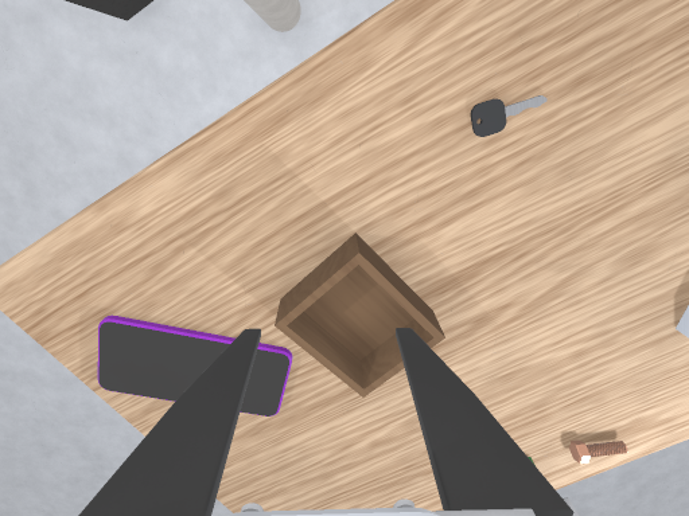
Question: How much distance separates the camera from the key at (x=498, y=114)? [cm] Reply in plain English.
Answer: The key at (x=498, y=114) lies at roughly 26.2 centimetres from the camera.

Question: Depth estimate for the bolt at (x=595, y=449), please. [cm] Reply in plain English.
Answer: The range from the camera to the bolt at (x=595, y=449) is 38.8 centimetres.

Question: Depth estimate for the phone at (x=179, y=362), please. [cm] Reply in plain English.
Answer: The camera is separated from the phone at (x=179, y=362) by 33.1 centimetres.

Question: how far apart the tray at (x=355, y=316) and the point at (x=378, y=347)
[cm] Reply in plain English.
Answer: The vector from the tray at (x=355, y=316) to the point at (x=378, y=347) has a length of 3.7 centimetres.

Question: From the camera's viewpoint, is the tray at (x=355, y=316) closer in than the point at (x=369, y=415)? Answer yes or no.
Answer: yes

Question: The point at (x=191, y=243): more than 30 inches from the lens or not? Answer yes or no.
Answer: no

